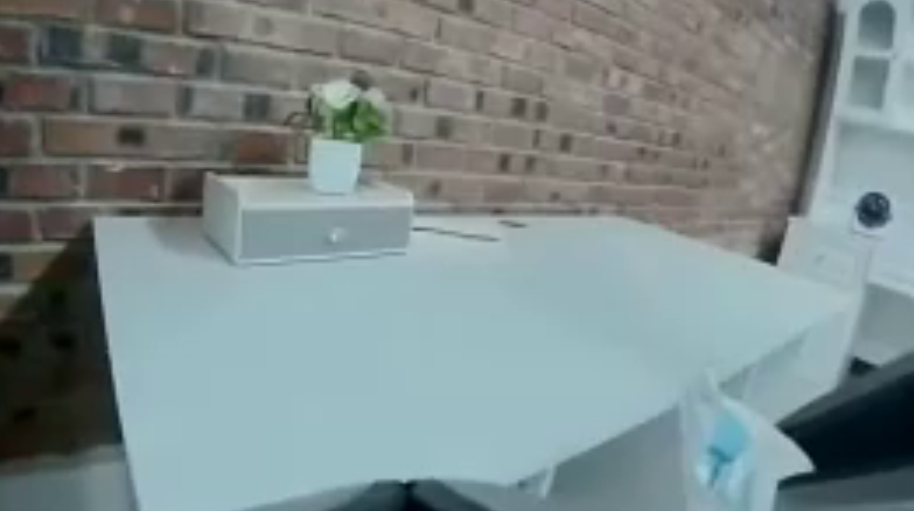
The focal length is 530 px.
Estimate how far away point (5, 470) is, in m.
0.64
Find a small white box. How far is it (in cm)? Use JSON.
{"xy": [257, 222], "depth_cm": 55.9}
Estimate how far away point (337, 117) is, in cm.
63.7
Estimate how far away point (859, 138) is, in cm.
204.3
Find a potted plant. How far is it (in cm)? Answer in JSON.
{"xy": [344, 117], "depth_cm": 64.1}
